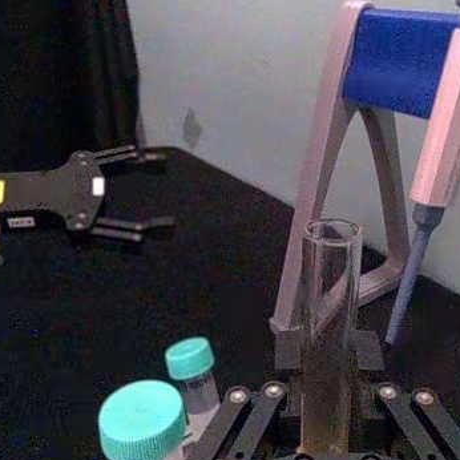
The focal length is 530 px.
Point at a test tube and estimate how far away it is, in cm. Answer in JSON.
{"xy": [141, 416], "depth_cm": 21.0}
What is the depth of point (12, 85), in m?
0.899
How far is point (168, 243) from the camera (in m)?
0.610
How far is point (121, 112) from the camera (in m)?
1.011
